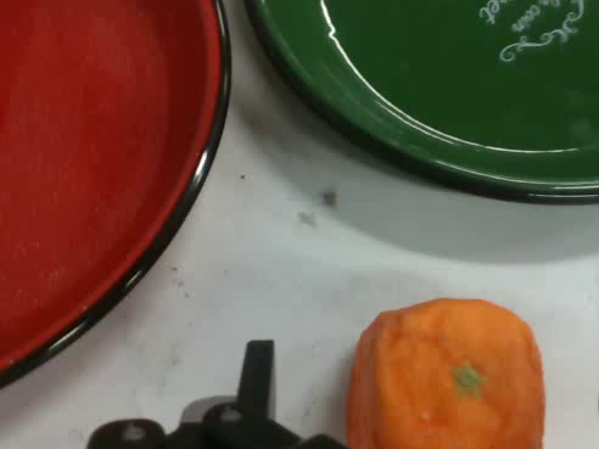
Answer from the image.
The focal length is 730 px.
[request] The small orange fruit at pixel [448, 388] and the point at [157, 96]: which one is nearer to the camera?
[reply] small orange fruit at pixel [448, 388]
[request] how far away is the green plate at pixel [470, 49] from the camera in this shot
(Unit: m) No need to be exact.
[reply] 0.29
[request] Less than 0.2 metres between the lens and the red plate at pixel [82, 146]? Yes or no?
[reply] No.
